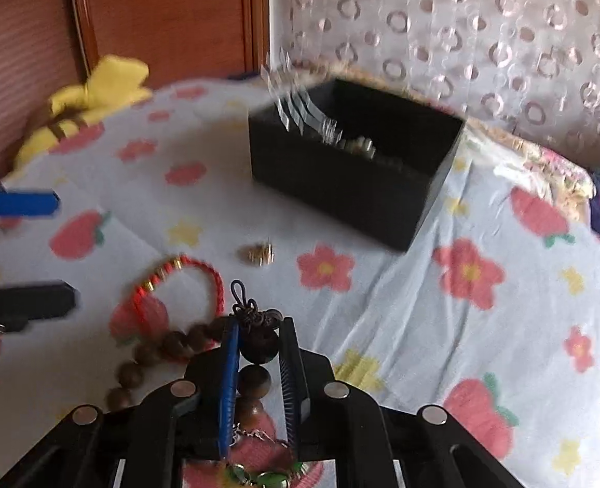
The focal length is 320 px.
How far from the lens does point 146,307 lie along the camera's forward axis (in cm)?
15.9

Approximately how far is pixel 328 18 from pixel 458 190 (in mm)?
2048

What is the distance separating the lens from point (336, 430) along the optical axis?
7.0 centimetres

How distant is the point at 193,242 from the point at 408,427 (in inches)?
6.48

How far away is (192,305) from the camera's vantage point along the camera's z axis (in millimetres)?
163

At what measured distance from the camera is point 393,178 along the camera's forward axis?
16.7cm

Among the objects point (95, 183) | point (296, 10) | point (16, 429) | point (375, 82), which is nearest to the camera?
point (16, 429)

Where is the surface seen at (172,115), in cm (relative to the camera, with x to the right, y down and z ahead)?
(-14.5, -15.2, 33.2)

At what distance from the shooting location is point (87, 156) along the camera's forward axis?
27.0cm

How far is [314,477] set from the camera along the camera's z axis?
108mm

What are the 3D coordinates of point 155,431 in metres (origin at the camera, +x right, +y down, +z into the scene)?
(-0.031, 0.043, 0.058)

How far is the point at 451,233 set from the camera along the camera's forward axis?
0.215m

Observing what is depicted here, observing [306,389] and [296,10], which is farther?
[296,10]

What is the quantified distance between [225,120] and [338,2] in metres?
1.945

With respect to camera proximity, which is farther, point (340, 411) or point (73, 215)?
point (73, 215)

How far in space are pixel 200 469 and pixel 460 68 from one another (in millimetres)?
2098

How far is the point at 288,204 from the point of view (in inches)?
8.87
